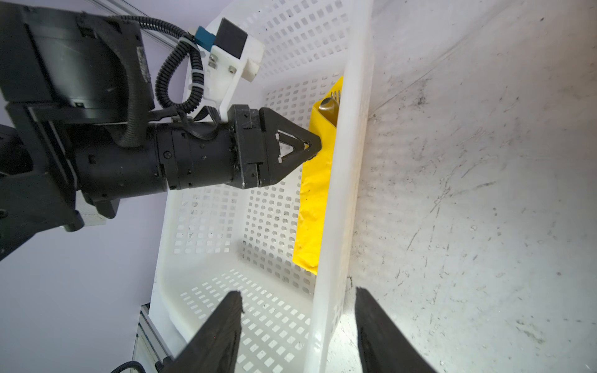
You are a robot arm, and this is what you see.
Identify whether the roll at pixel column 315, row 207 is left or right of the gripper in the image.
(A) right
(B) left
A
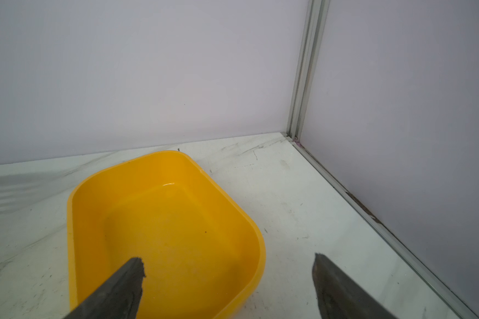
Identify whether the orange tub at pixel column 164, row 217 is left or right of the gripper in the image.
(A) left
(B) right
A
